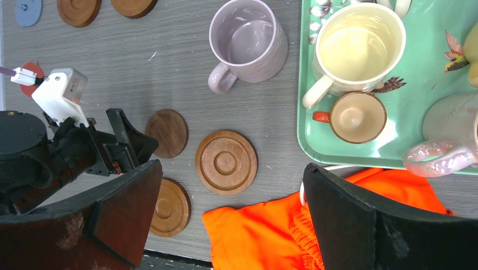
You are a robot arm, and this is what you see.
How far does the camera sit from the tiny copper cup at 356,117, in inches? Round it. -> 13 in.
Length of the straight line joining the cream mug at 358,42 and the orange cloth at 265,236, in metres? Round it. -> 0.32 m.
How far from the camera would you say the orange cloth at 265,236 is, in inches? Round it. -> 15 in.
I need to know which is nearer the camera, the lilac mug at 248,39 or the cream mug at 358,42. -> The cream mug.
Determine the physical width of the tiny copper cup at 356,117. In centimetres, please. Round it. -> 6 cm.
